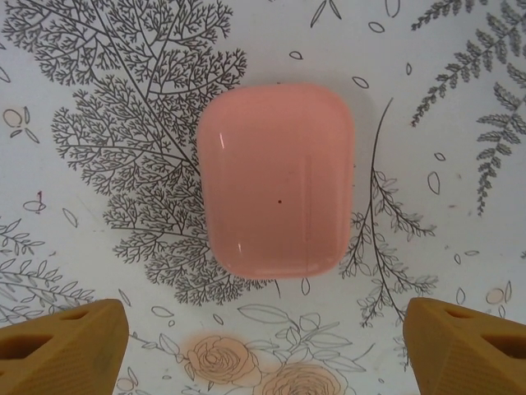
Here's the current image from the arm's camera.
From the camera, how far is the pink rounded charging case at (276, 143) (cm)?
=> From the viewpoint of this photo, the pink rounded charging case is 8.9 cm away.
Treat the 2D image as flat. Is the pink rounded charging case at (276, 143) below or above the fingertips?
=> In the 2D image, the pink rounded charging case at (276, 143) is above the fingertips.
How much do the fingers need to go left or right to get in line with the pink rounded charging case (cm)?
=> For the fingers to line up with the pink rounded charging case, the hand should shift 0.3 cm right.
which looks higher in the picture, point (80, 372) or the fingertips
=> In the picture, the fingertips appear higher than point (80, 372).
